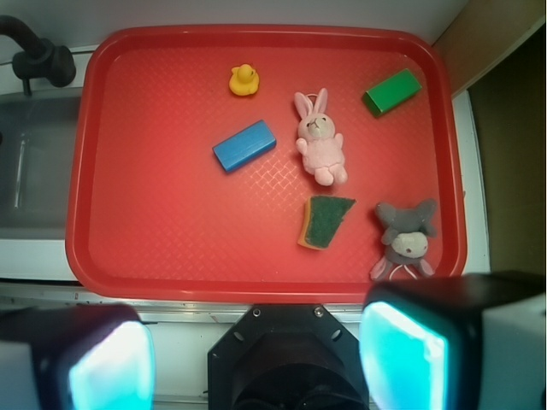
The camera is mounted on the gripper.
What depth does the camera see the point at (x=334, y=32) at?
12.2 inches
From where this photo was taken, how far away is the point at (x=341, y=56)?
12.6 inches
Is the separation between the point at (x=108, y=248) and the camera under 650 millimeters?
Yes
